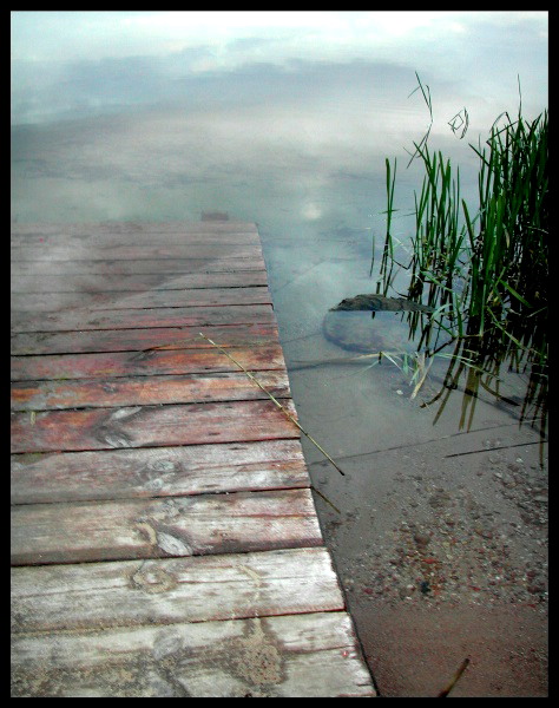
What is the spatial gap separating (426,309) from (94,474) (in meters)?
1.68

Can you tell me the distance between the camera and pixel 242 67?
27.1ft

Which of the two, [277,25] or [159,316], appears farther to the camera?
[277,25]

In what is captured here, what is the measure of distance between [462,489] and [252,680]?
89 centimetres

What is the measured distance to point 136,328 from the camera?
82.6 inches

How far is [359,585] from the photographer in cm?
140

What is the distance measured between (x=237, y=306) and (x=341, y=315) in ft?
1.79

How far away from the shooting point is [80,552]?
1.20m

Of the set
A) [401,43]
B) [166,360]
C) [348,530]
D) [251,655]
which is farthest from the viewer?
[401,43]

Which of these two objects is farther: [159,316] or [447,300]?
[447,300]

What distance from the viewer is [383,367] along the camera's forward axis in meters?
2.29

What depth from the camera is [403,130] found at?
5.66 meters

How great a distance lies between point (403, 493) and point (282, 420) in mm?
373

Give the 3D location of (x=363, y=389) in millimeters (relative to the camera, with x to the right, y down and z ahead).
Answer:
(282, 120, 2145)

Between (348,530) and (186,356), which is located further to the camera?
(186,356)

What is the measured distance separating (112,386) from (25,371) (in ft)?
0.92

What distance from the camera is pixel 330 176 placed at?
4621 mm

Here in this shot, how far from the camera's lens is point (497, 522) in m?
1.56

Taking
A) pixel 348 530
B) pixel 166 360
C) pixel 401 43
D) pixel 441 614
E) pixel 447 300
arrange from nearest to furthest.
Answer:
pixel 441 614 < pixel 348 530 < pixel 166 360 < pixel 447 300 < pixel 401 43

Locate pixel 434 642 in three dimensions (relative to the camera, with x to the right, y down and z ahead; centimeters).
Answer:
(30, 56, 124)

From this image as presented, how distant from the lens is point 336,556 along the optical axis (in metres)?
1.48

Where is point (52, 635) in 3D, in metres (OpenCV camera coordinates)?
(-0.37, 0.45, 1.04)

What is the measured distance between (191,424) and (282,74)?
713cm
